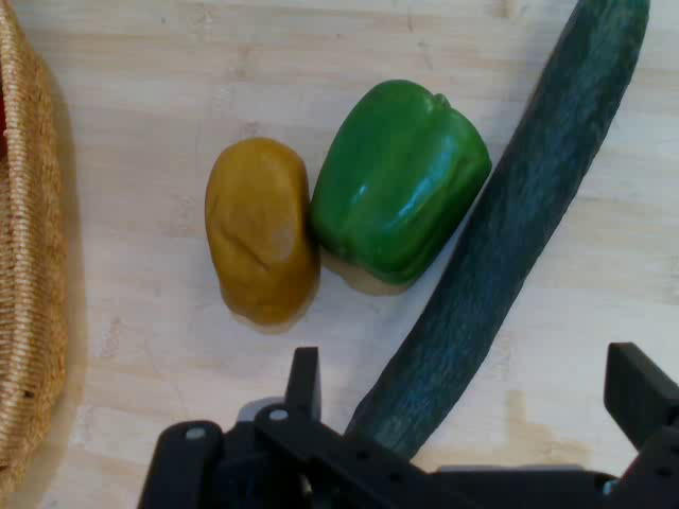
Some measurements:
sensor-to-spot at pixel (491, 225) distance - 29 cm.
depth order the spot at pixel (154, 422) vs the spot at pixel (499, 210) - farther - The spot at pixel (154, 422).
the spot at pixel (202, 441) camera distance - 12 cm.
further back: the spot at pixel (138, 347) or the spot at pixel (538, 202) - The spot at pixel (138, 347).
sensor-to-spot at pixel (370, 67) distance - 35 cm.
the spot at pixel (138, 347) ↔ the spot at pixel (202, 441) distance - 24 cm.
